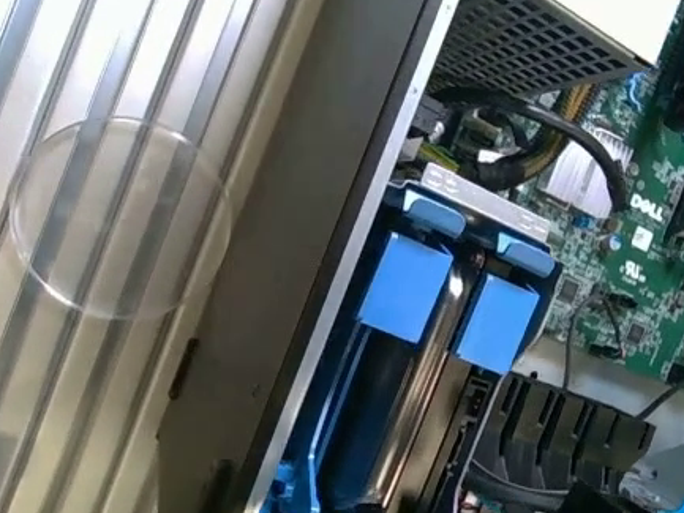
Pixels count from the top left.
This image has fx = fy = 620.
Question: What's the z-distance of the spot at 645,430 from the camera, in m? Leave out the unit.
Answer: 0.282

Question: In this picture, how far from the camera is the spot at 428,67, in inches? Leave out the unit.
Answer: 6.0

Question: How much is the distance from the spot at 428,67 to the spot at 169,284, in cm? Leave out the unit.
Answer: 20.2

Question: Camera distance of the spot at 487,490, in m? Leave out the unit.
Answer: 0.200

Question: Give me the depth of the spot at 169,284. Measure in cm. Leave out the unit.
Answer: 31.3

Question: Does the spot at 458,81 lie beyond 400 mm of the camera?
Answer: no

